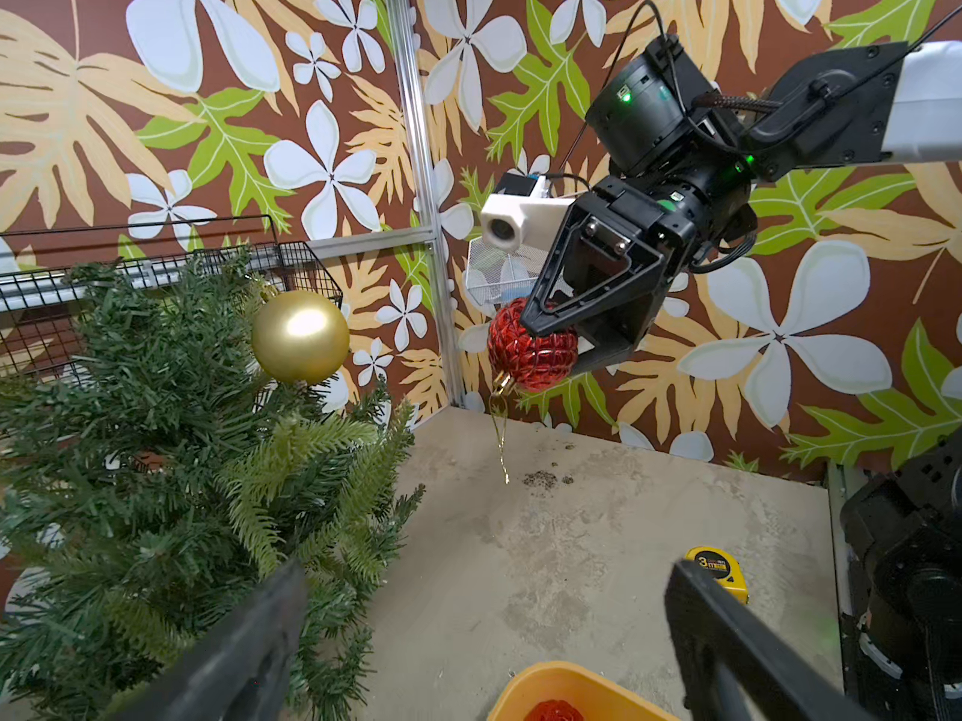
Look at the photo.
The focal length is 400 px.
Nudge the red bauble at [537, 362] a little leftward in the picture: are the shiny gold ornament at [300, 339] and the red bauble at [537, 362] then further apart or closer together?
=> closer together
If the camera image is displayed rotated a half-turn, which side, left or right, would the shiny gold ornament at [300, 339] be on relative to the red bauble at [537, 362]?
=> right
